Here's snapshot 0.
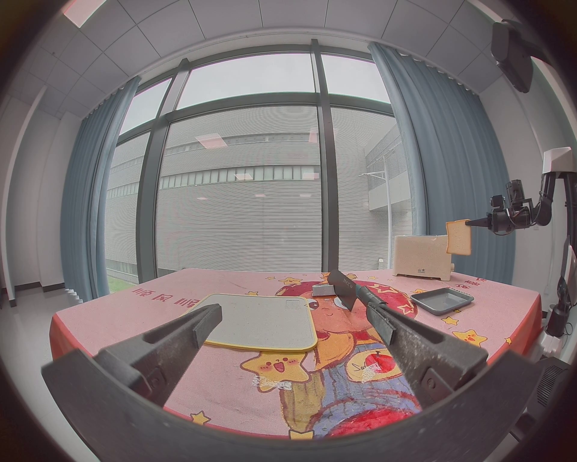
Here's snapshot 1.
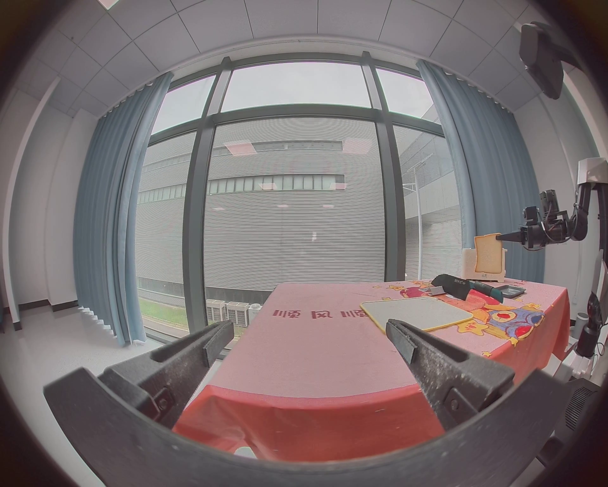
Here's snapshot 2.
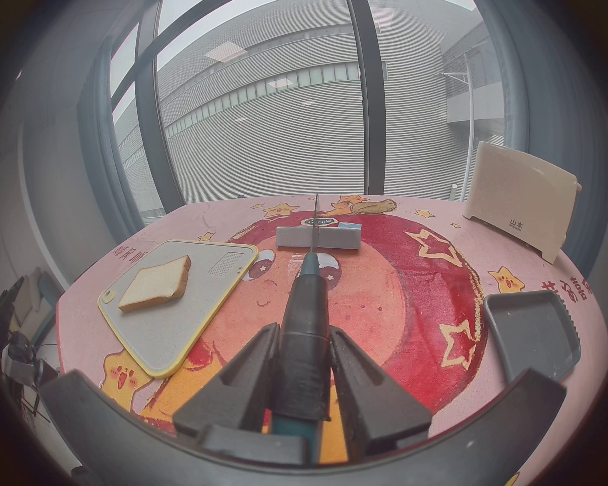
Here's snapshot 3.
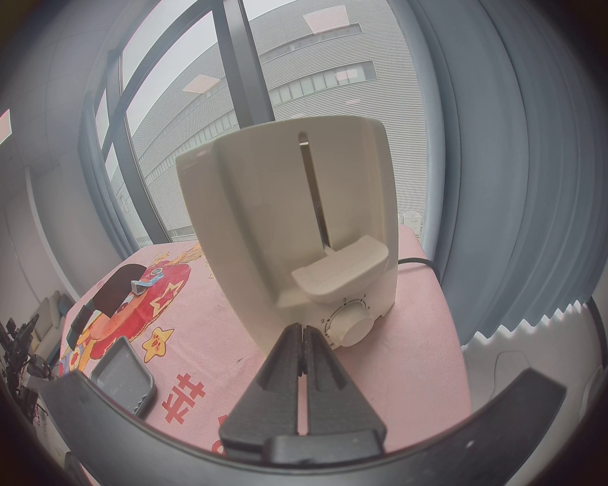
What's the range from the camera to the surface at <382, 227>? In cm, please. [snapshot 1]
Around 116.4cm.
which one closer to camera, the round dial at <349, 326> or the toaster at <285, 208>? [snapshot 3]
The toaster.
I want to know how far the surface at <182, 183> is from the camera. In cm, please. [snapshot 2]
Around 112.4cm.
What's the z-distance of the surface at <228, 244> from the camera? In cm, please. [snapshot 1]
Around 118.6cm.
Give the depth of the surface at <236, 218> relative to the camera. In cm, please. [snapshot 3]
Around 6.4cm.
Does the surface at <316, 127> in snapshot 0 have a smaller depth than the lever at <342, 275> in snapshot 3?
No.
